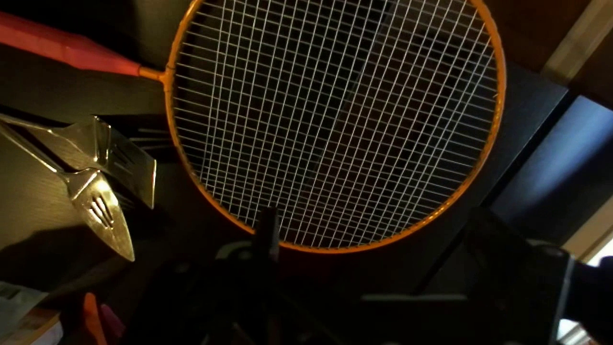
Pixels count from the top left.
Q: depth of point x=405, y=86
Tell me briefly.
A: The camera is 0.306 metres from point x=405, y=86.
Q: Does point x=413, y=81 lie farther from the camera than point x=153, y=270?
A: Nope
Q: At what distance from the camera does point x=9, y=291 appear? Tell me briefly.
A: Somewhere near 0.481 metres.
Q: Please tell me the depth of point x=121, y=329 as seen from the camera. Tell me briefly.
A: Estimated at 0.497 metres.
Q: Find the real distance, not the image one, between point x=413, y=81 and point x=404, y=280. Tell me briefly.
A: My estimate is 0.281 metres.
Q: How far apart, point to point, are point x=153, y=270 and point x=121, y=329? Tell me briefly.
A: Just about 0.130 metres.
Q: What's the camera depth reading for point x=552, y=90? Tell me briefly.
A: Estimated at 0.358 metres.
